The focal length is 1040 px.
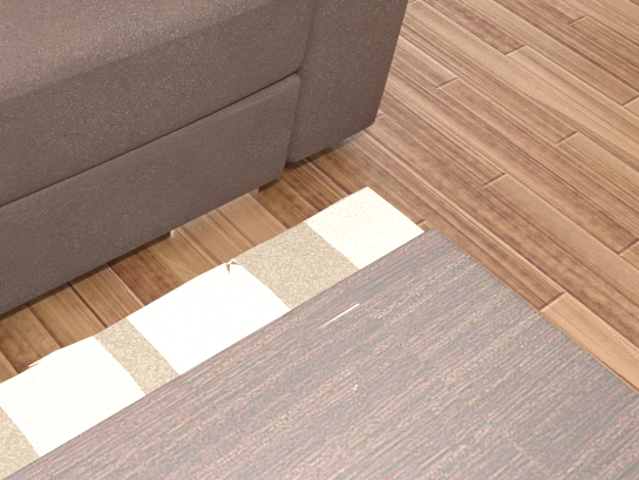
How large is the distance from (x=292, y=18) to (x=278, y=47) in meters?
0.06

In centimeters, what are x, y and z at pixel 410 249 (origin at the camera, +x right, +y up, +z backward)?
(11, -1, -124)

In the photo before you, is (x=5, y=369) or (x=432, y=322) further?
(x=5, y=369)

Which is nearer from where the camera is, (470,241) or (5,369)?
(5,369)

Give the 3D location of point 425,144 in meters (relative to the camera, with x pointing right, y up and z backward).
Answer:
(0.23, 0.21, -2.28)

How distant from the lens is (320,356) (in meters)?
1.11

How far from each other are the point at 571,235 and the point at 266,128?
685 mm

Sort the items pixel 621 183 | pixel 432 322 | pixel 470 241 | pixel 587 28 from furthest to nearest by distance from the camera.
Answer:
pixel 587 28 → pixel 621 183 → pixel 470 241 → pixel 432 322

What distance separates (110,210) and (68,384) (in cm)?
29

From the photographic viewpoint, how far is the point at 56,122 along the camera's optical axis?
1.48m

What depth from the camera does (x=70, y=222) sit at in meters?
1.66

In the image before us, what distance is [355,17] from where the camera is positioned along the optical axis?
187 centimetres

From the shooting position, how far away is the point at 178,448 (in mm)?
997

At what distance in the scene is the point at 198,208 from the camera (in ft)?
6.25

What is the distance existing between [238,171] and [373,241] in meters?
0.31

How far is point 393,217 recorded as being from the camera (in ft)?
6.88

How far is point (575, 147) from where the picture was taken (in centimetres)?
237

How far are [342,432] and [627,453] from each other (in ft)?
0.95

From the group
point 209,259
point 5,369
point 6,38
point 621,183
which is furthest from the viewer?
point 621,183

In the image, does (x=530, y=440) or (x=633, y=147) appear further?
(x=633, y=147)

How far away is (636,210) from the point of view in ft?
7.37

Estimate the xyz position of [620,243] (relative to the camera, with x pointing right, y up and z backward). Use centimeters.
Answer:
(60, 0, -217)

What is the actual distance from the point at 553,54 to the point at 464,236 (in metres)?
0.75
